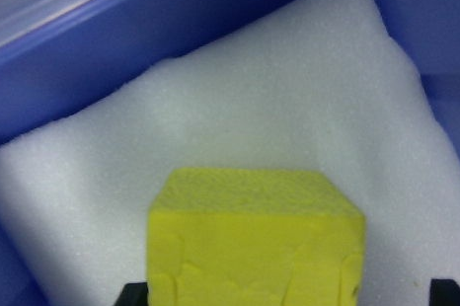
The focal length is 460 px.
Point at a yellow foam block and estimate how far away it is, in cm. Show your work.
Location: (254, 285)
Edge pixels: (147, 266), (362, 266)
Size in the image = 362 - 147 = 215 px
Actual size ≈ 5.5 cm
Distance from the camera = focal length × actual size / size in the image = 460 × 5.5 / 215 = 11.8 cm
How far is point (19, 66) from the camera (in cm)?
14.3
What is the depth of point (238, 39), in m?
0.172
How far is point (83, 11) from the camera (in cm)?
13.7
